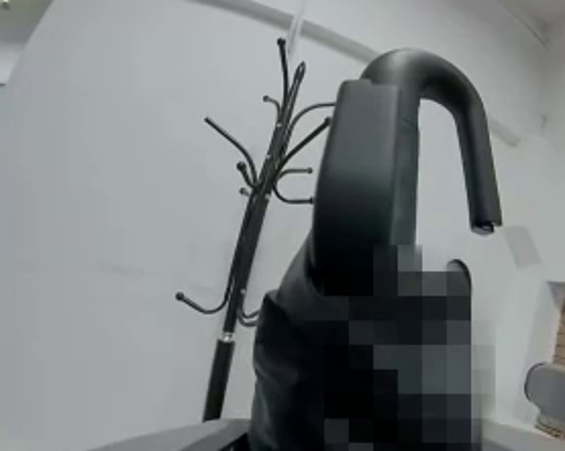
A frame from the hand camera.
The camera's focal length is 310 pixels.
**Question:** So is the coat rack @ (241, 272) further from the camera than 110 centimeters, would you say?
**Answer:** no

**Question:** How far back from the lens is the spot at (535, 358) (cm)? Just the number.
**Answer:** 110.2

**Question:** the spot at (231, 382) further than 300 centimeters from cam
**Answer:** no

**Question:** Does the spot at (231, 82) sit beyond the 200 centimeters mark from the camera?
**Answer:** no

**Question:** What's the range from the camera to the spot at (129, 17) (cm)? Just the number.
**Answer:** 113.5

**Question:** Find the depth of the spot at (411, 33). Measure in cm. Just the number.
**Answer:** 129.2

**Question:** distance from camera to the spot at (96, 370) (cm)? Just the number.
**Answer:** 96.5

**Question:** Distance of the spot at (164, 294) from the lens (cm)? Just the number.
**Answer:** 104.1

